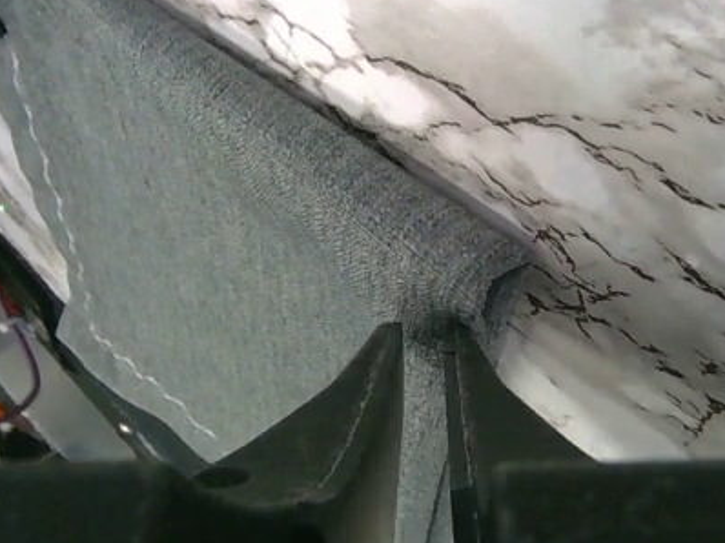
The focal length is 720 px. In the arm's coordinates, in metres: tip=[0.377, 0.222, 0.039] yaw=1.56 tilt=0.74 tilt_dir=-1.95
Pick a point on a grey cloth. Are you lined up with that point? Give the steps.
Grey cloth: at (239, 241)
Going straight down, the gripper lands at: (439, 328)
Error right in the image ≈ -0.094 m
Error up in the image ≈ -0.026 m (measured parallel to the ground, though from here the point appears above the landing spot)
Image right, in the arm's axes = (cos(yaw), sin(yaw)) = (cos(1.56), sin(1.56)) = (0.011, 1.000)
Image up, in the arm's axes = (-sin(yaw), cos(yaw)) = (-1.000, 0.011)
Move = error right × image right + error up × image up = -0.094 × (0.011, 1.000) + (-0.026) × (-1.000, 0.011) = (0.025, -0.094) m
Goal = tip + move = (0.377, 0.222) + (0.025, -0.094) = (0.402, 0.128) m
Length of the move = √(0.025² + (-0.094)²) = 0.097 m
Lined up (within 0.02 m)? 0.097 ≥ 0.02, so no
